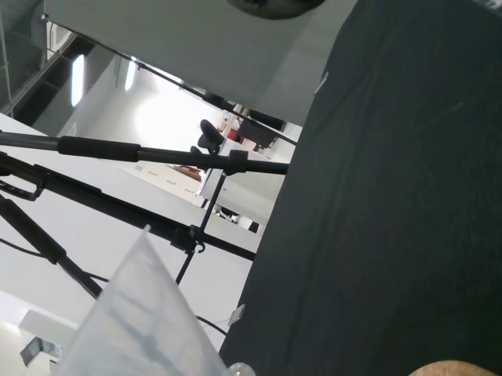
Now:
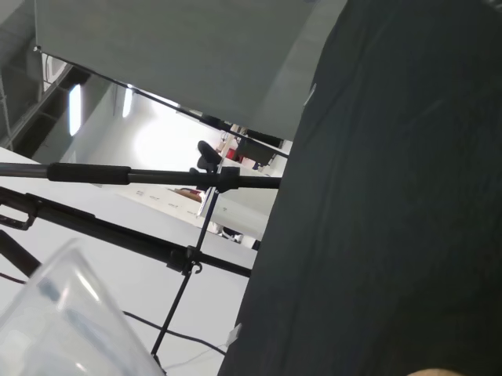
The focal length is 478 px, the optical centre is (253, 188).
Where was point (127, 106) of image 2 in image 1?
[130, 79]
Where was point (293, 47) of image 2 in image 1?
[304, 31]
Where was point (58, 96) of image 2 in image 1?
[61, 65]
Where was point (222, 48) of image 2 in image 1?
[231, 28]
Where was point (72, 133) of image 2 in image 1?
[73, 104]
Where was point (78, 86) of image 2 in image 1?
[81, 56]
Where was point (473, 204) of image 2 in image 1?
[490, 208]
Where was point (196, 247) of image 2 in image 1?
[200, 228]
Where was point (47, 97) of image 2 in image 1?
[50, 66]
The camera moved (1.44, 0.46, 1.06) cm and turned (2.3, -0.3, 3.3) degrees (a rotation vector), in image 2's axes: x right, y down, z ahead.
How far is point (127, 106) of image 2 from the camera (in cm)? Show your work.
Match in image 1: (130, 79)
Lens distortion: small
Corrected for the turn = (130, 79) rotated by (-2.3, 0.3, -3.3) degrees = (128, 106)
Shift in x = 128 - 127 = 1 px, too small to triangulate
Depth ≈ 642.2 cm
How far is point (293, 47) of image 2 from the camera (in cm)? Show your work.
Match in image 1: (304, 31)
Lens distortion: small
Corrected for the turn = (304, 31) rotated by (-2.3, 0.3, -3.3) degrees = (297, 49)
Shift in x = 297 - 293 = 4 px, too small to triangulate
Depth ≈ 178.8 cm
